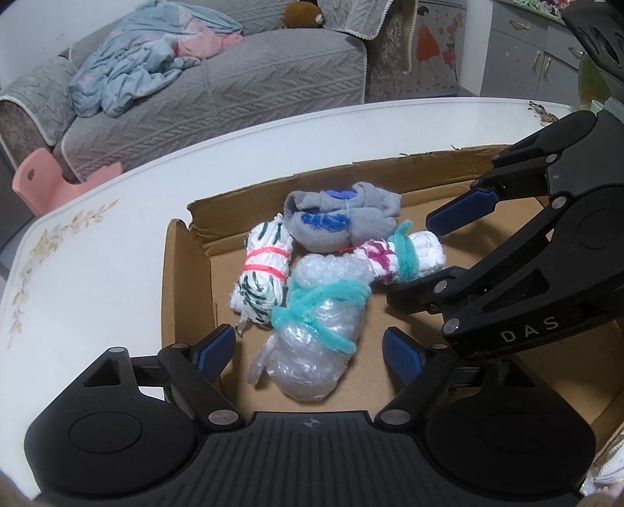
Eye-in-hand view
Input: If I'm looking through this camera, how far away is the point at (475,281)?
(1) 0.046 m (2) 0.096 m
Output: 2
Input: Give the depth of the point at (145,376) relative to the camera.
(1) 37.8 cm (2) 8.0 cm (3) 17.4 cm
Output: 2
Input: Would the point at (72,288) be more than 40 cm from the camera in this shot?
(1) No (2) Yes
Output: 1
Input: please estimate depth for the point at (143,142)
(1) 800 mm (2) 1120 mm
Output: 1
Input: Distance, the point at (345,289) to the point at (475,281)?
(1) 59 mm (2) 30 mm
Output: 1
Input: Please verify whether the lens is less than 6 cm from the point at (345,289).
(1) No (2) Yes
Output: 1
